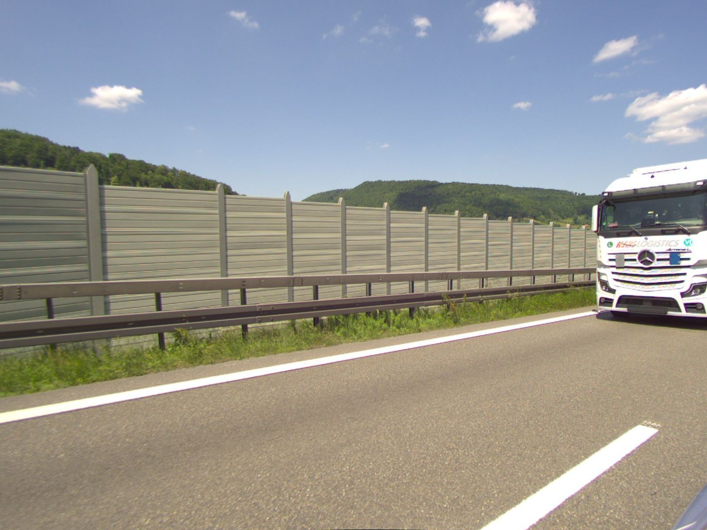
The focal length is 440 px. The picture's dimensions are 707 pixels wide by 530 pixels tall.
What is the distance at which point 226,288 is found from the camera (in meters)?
7.21

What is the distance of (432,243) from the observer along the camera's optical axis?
17.0 meters

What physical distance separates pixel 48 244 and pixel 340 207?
7.69m

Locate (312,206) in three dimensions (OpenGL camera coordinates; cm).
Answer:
(-124, 174, -1353)

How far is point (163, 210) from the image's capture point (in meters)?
11.0

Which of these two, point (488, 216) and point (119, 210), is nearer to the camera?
point (119, 210)

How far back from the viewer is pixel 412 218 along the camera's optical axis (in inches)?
640

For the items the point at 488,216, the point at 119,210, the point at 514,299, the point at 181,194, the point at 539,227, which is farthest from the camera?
the point at 539,227

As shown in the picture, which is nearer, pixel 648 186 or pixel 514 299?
pixel 648 186

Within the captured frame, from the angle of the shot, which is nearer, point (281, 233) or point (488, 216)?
point (281, 233)

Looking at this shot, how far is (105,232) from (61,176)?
139 centimetres

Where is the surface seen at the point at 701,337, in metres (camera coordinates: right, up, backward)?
(6.64, -1.33, -8.07)

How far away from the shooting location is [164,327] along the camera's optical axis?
6.51 metres

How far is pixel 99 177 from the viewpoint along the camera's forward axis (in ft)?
32.8

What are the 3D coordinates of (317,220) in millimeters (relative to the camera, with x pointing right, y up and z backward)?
(-1117, 1346, -13690)

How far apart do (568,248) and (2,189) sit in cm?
2416

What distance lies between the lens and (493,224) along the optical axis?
1944 cm

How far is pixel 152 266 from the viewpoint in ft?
35.7

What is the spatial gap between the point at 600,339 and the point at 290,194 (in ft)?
29.1

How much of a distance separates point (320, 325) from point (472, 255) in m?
11.7

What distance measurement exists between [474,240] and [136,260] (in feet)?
43.0

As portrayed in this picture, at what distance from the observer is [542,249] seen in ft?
72.8

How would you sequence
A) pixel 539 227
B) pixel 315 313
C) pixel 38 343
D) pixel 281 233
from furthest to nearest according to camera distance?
pixel 539 227 > pixel 281 233 > pixel 315 313 > pixel 38 343
